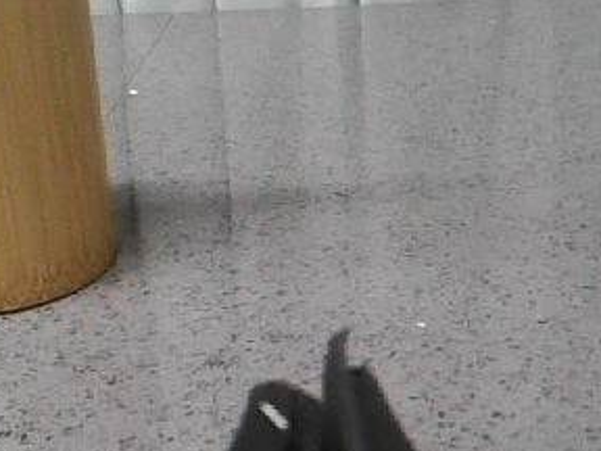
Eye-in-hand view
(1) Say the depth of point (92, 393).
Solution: ~306 millimeters
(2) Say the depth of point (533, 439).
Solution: ~275 millimeters
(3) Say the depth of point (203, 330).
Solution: ~335 millimeters
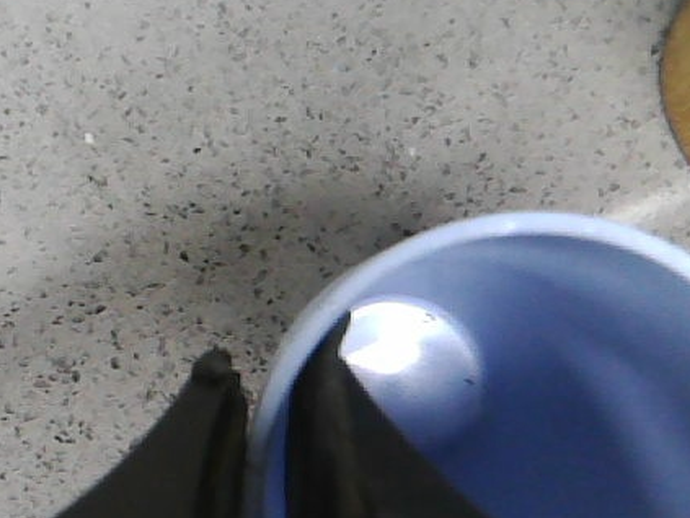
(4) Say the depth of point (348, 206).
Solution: ~219 millimeters
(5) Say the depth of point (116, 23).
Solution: ~220 millimeters
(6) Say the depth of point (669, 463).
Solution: ~136 millimeters
